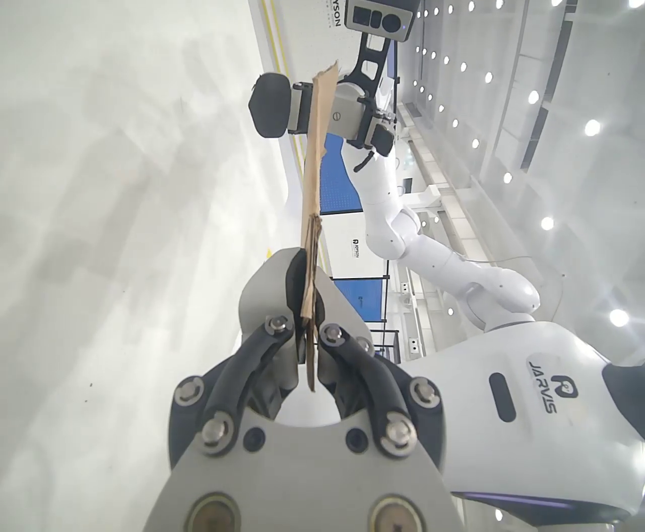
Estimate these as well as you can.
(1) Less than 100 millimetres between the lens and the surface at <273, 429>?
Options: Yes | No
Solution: Yes
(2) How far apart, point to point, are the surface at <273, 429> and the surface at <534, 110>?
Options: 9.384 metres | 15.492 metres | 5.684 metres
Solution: 5.684 metres
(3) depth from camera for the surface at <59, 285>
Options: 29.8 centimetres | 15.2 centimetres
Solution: 15.2 centimetres
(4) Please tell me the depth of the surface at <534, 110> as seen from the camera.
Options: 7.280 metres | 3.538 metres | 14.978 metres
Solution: 3.538 metres
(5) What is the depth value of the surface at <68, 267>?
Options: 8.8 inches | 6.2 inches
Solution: 6.2 inches
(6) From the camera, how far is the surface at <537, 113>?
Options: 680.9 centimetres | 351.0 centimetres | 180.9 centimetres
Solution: 351.0 centimetres
